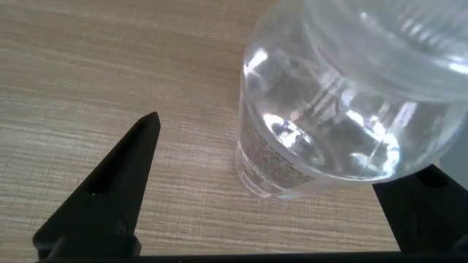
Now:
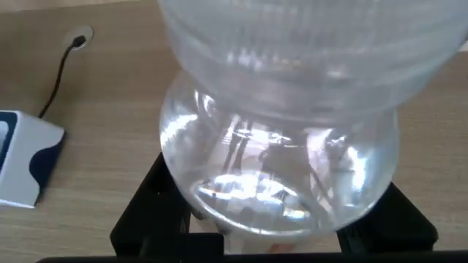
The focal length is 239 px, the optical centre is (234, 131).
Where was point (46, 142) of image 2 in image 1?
out of view
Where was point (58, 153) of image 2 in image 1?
out of view
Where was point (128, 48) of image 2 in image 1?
out of view
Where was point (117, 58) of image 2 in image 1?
out of view
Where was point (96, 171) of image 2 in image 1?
out of view
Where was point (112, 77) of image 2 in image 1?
out of view
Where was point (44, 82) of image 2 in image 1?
out of view
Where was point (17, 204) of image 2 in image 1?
out of view
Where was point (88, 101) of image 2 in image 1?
out of view
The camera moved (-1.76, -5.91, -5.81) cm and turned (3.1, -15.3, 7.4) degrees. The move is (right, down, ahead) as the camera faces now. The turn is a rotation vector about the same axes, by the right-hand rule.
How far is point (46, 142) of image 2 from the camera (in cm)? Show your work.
Match in image 1: out of view, so can't triangulate
Depth ≈ 32.2 cm
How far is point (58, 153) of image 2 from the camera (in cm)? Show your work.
Match in image 1: out of view, so can't triangulate
Depth ≈ 32.8 cm
